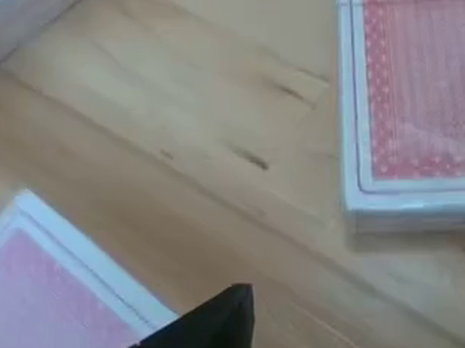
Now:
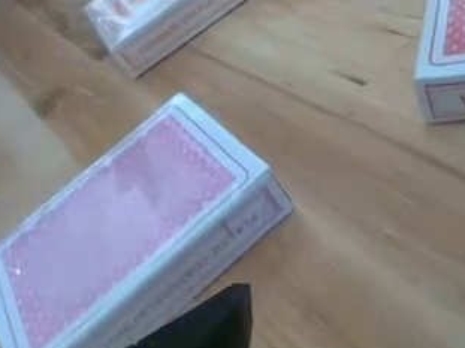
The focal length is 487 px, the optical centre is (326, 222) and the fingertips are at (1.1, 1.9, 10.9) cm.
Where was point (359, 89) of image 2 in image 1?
[262, 175]
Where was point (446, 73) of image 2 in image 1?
[379, 206]
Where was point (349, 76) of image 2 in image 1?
[245, 153]
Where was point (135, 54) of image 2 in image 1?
out of view
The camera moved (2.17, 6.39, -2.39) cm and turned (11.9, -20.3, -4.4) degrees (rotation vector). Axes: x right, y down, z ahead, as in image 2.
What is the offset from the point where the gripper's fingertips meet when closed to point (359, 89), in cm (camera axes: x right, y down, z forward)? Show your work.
Same point in image 1: (262, 175)
Lens distortion: small
Without the rotation = (262, 175) rotated by (-11.9, 20.3, 4.4) degrees = (437, 280)
Disparity in y = 280 - 89 = 191 px
Pixels from centre = 280 - 222 = 58 px
Depth = (focal length * move down - pixels from centre * move ahead) / disparity = (487 * 6.39 - 58 * (-2.39)) / 191 = (3111.93 - (-138.62)) / 191 = 3250.55 / 191 = 17.0 cm
Right of the camera = (x - centre x) * depth / focal length = (359 - 326) * 17.0 / 487 = 1.2 cm
Down from the camera = (y - centre y) * depth / focal length = (89 - 222) * 17.0 / 487 = -4.6 cm
Offset = (right, down, depth) - fingertips = (1.2, -4.6, 17.0) - (1.1, 1.9, 10.9) = (0.1, -6.5, 6.1) cm
Would closing now pinch that exact spot? no
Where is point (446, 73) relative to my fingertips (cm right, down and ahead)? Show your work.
Same point in image 1: (379, 206)
Lens distortion: small
Without the rotation = (379, 206) rotated by (-11.9, 20.3, 4.4) degrees = (569, 325)
Disparity in y = 325 - 73 = 252 px
Pixels from centre = 325 - 222 = 103 px
Depth = (focal length * move down - pixels from centre * move ahead) / disparity = (487 * 6.39 - 103 * (-2.39)) / 252 = (3111.93 - (-246.17)) / 252 = 3358.1 / 252 = 13.3 cm
Right of the camera = (x - centre x) * depth / focal length = (446 - 326) * 13.3 / 487 = 3.3 cm
Down from the camera = (y - centre y) * depth / focal length = (73 - 222) * 13.3 / 487 = -4.1 cm
Offset = (right, down, depth) - fingertips = (3.3, -4.1, 13.3) - (1.1, 1.9, 10.9) = (2.2, -6.0, 2.4) cm
Would closing now pinch that exact spot? no
